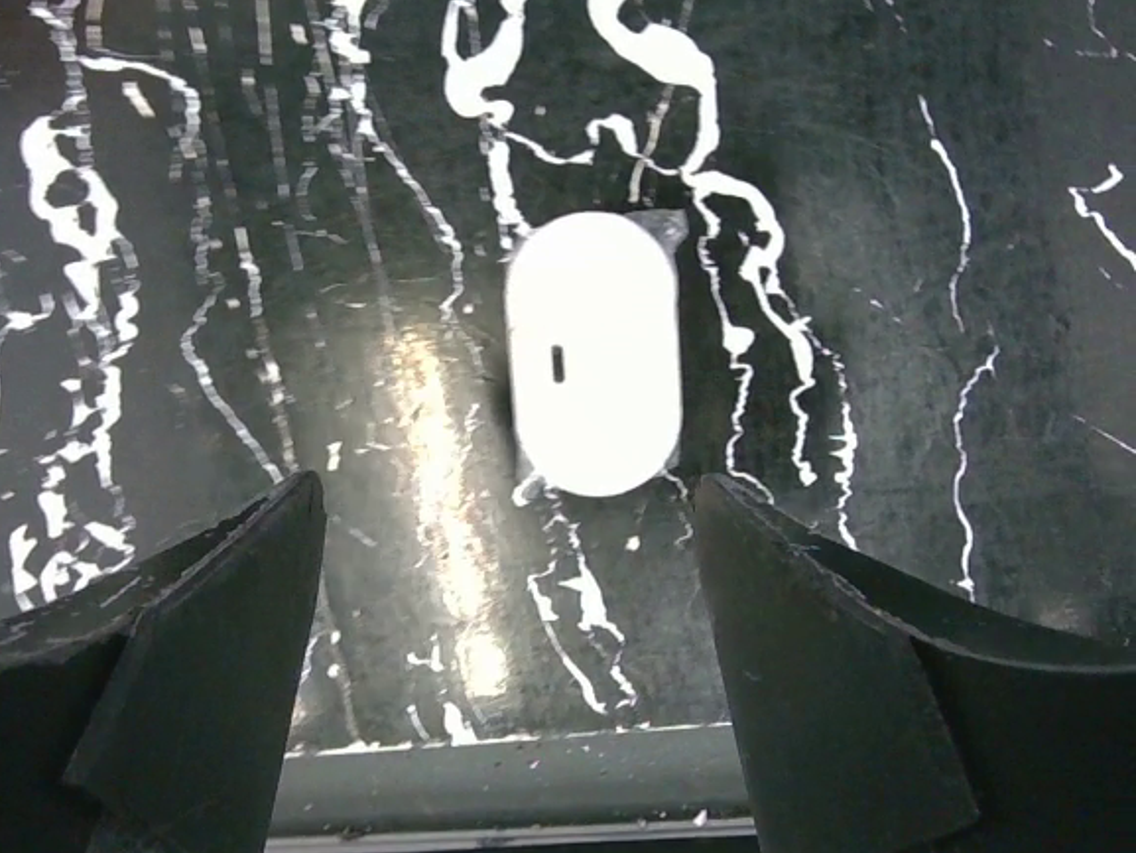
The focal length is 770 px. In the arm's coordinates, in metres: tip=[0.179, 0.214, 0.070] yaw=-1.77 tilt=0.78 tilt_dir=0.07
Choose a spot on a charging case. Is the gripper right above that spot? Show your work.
Charging case: at (593, 357)
Spot straight below the gripper: (548, 455)
Error right in the picture ≈ 0.010 m
Error up in the picture ≈ 0.025 m
Picture right, in the arm's axes = (cos(yaw), sin(yaw)) = (cos(-1.77), sin(-1.77)) = (-0.198, -0.980)
Picture up, in the arm's axes = (-sin(yaw), cos(yaw)) = (0.980, -0.198)
Move = error right × picture right + error up × picture up = 0.010 × (-0.198, -0.980) + 0.025 × (0.980, -0.198) = (0.023, -0.015) m
Goal = tip + move = (0.179, 0.214) + (0.023, -0.015) = (0.202, 0.199) m
Length of the move = √(0.023² + (-0.015)²) = 0.027 m
Lined up (within 0.02 m)? 0.027 ≥ 0.02, so no
